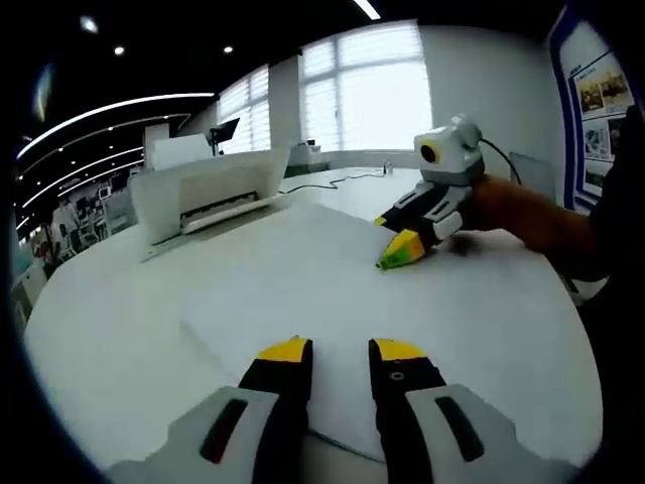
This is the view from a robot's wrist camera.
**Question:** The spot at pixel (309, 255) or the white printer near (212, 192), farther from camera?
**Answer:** the white printer near (212, 192)

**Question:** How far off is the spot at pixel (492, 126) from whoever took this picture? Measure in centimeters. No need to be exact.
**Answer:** around 151 cm

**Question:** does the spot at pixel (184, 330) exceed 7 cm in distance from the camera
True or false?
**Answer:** true

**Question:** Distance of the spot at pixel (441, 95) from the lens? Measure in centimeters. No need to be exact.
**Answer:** around 167 cm

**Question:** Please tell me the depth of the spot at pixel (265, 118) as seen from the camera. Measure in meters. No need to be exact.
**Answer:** around 2.91 m

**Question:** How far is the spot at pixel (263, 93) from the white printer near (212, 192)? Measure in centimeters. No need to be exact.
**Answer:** around 341 cm

